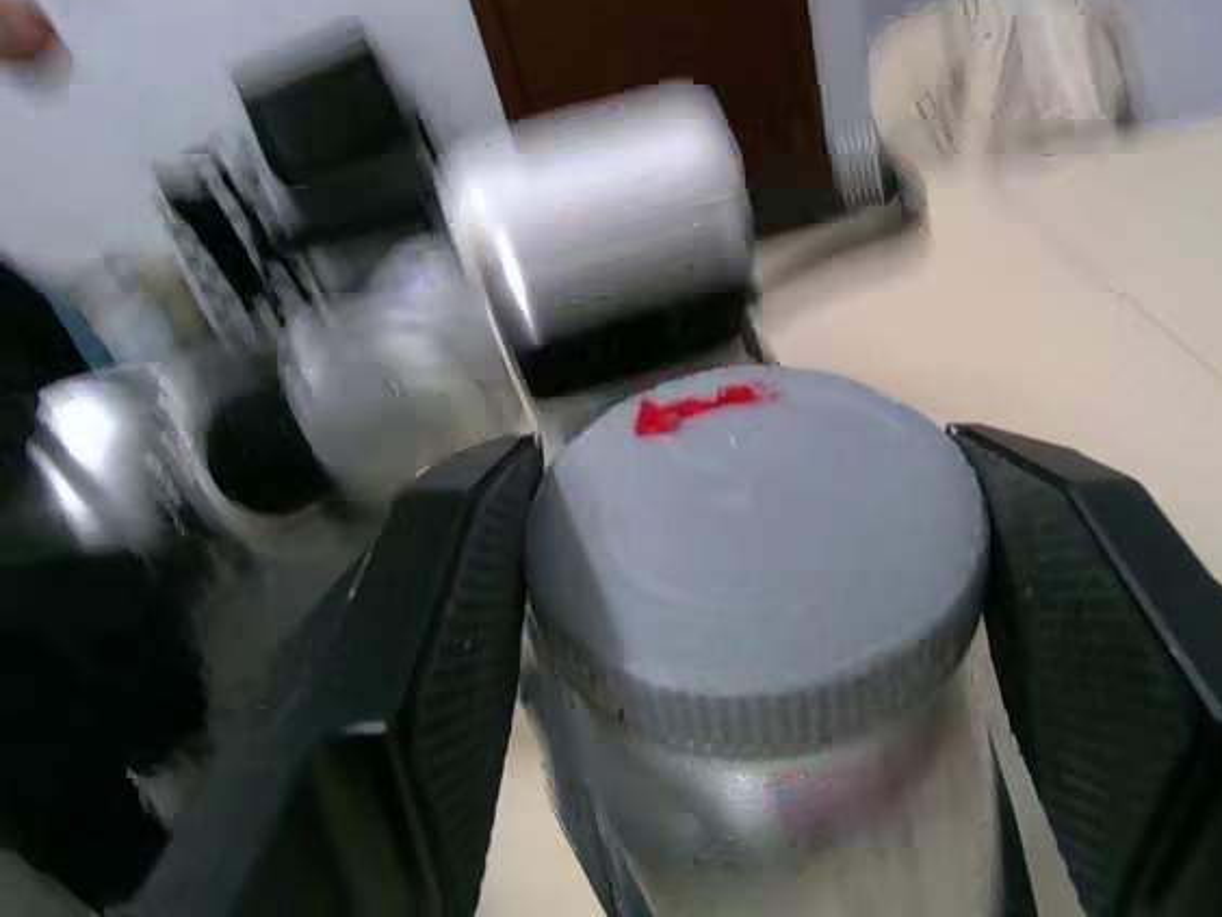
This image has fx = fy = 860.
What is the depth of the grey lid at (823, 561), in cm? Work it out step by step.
Physical size ≈ 4.6 cm
Endpoints: (529, 561), (984, 561)
Size in pixels = 984 - 529 = 455 px
Distance from the camera = focal length × physical size / size in pixels = 860 × 4.6 / 455 = 8.7 cm
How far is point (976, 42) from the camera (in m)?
1.21
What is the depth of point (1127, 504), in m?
0.07
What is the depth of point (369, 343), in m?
0.24
